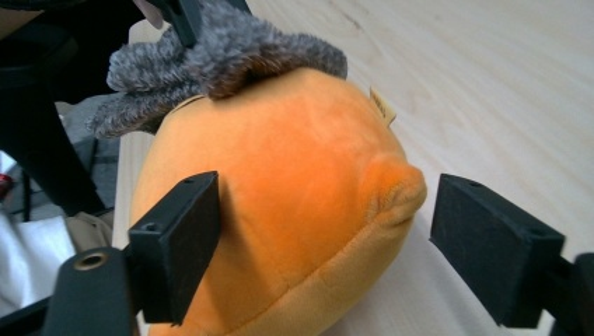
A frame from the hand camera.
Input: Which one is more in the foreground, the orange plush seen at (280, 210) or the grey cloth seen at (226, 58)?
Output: The orange plush
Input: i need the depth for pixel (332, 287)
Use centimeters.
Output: 10.7 cm
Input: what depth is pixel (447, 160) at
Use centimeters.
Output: 20.7 cm
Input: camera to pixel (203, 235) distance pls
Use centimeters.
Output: 8.0 cm
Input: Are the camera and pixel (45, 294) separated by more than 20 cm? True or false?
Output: True
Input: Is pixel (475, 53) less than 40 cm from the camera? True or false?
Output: True
